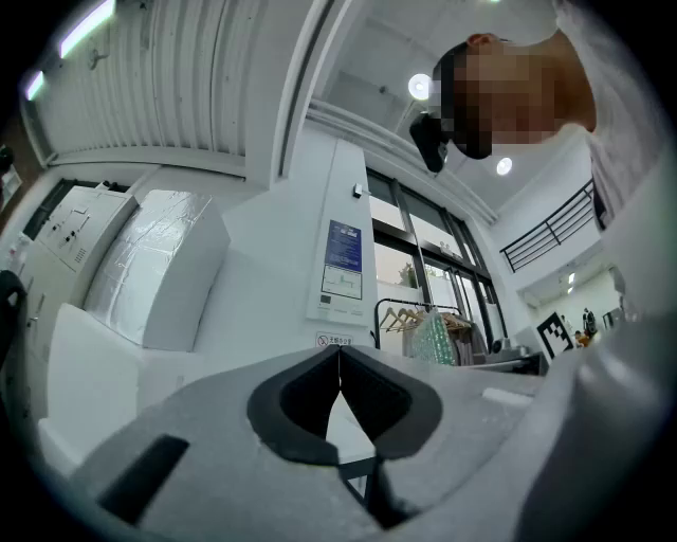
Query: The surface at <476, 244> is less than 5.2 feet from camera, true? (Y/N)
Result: N
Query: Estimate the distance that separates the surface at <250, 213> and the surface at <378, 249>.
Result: 5.0 feet
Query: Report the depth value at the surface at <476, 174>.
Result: 11.0 feet
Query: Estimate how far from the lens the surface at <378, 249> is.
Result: 6.6 feet
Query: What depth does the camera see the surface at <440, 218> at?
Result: 12.7 feet
